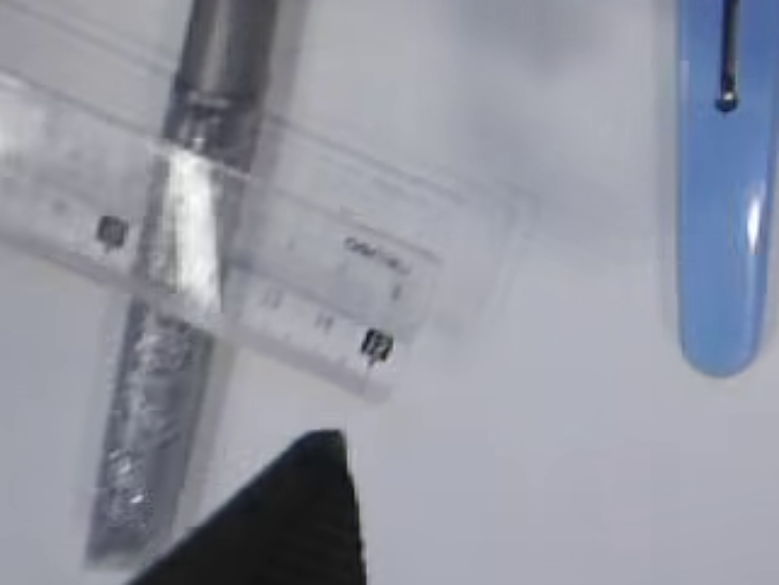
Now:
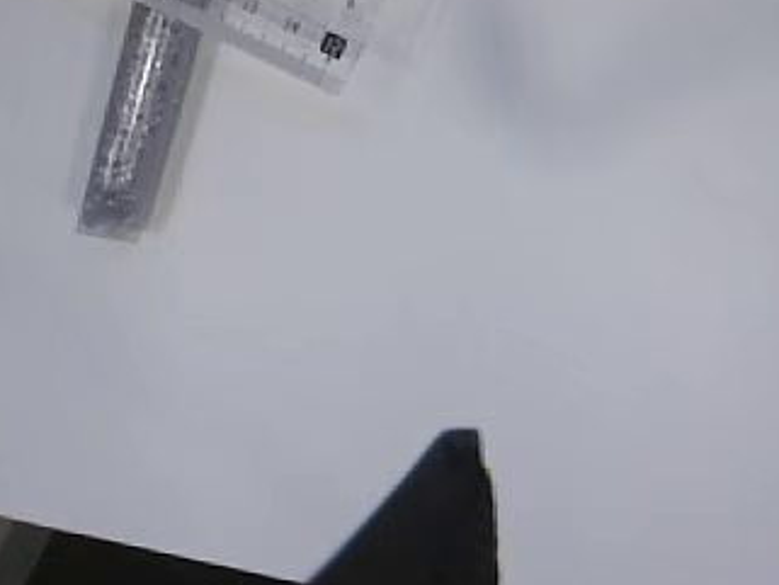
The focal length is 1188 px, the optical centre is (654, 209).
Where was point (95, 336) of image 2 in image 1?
out of view
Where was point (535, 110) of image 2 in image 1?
[644, 398]
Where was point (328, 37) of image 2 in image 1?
[370, 336]
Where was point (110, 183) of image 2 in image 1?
[119, 513]
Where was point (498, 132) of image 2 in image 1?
[599, 425]
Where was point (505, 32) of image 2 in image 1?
[601, 303]
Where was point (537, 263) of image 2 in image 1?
out of view
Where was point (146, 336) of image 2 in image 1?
out of view
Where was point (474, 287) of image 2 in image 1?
out of view
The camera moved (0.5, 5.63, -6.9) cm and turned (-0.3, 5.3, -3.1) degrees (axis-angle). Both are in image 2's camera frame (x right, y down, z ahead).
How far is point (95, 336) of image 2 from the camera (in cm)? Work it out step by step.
In image 1: out of view, so can't triangulate
Estimated depth ≈ 31.0 cm
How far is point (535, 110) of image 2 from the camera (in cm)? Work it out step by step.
In image 1: (644, 398)
Lens distortion: small
With the camera's turn undone = (644, 398) rotated by (0.3, -5.3, 3.1) degrees = (524, 389)
Disparity in y = 389 − 110 = 279 px
Pixels from centre = 389 − 209 = 180 px
Depth = (focal length × move down − pixels from centre × move ahead) ÷ disparity = (1188 × 5.63 − 180 × (-6.9)) ÷ 279 = (6688.44 − (-1242)) ÷ 279 = 7930.44 ÷ 279 = 28.4 cm
